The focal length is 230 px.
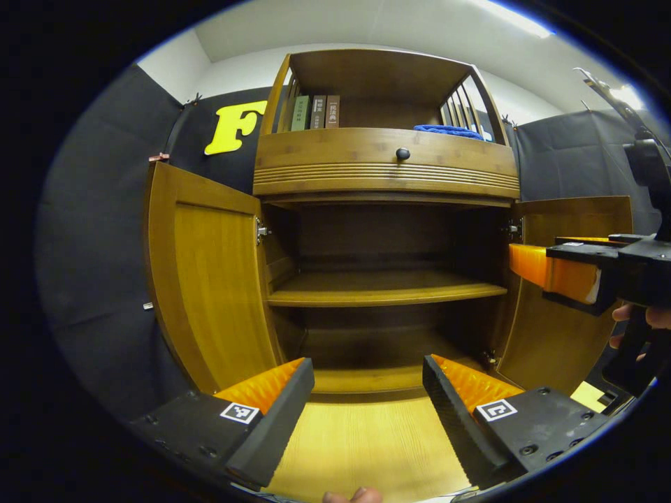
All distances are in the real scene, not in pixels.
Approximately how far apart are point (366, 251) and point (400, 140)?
0.452 meters

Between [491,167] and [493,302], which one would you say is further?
[493,302]

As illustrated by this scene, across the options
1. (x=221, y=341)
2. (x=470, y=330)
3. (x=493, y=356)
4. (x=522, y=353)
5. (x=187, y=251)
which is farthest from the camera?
(x=470, y=330)

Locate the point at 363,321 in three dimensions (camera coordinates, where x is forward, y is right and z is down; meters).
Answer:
(0.782, 0.097, 0.291)

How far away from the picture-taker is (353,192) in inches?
15.48

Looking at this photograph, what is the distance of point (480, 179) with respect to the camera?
0.360 metres

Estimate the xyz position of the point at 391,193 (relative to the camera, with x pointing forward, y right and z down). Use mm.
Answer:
(388, 101, -123)

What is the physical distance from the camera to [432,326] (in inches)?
30.10

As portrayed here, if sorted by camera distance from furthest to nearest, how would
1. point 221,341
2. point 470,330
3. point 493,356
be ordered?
point 470,330 → point 493,356 → point 221,341

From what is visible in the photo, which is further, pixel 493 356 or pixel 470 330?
pixel 470 330

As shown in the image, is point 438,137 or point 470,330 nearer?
point 438,137

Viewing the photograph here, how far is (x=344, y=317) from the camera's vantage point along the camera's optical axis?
2.575 ft

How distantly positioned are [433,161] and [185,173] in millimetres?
403

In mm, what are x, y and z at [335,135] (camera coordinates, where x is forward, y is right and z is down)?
(383, -8, -255)

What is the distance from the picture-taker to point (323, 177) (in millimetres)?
387

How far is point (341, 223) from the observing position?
2.445 feet

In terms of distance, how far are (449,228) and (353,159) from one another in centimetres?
53.0

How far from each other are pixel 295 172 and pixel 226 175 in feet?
1.975

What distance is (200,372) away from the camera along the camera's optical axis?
0.540ft

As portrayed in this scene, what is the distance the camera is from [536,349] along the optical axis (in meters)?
0.264

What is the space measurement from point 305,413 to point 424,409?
1.036 feet

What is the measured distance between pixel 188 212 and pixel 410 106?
0.987 metres

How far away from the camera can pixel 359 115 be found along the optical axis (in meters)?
0.756
